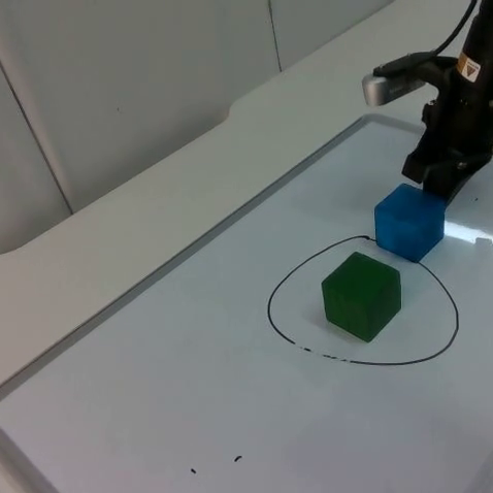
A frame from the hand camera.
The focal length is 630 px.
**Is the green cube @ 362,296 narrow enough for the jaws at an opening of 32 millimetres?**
Nope.

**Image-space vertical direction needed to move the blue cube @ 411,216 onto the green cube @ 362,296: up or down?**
Down.

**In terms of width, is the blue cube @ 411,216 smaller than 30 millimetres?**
Nope.

